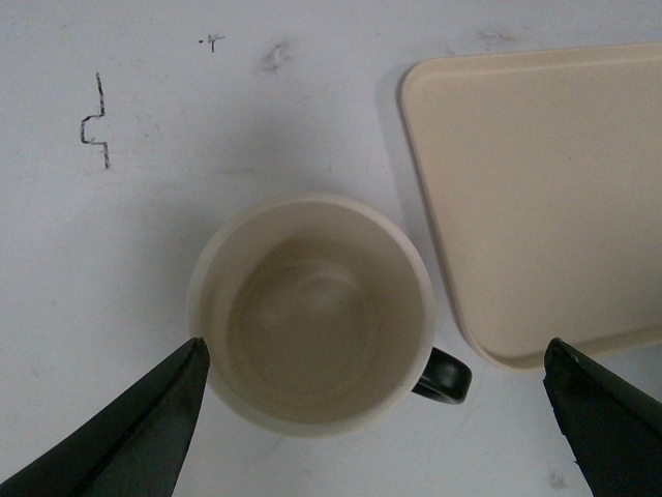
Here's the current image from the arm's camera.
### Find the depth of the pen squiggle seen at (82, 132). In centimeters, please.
roughly 25.6 cm

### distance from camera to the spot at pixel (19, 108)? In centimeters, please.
roughly 25.6 cm

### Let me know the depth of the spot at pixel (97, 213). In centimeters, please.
roughly 24.3 cm

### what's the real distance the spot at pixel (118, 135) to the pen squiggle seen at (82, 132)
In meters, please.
roughly 0.022 m

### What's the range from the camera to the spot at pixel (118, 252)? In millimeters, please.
roughly 239 mm

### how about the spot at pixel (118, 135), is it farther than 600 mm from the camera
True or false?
false

